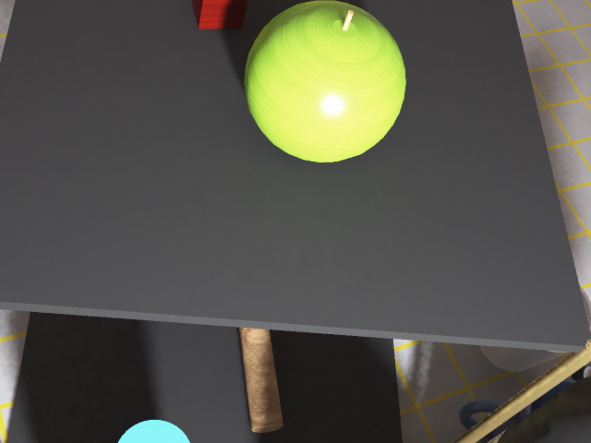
### Can you tell if pixel [169, 75] is closer to the camera than pixel [583, 258]?
A: No
B: Yes
B

### Can you tell if pixel [476, 111] is closer to the camera than pixel [266, 318]?
A: Yes
B: No
B

### Can you tell if pixel [343, 435] is closer to the camera than pixel [416, 24]?
A: No
B: Yes
A

### Pixel [174, 197] — depth?
A: 38.2 cm
B: 72.0 cm
C: 136.0 cm
A

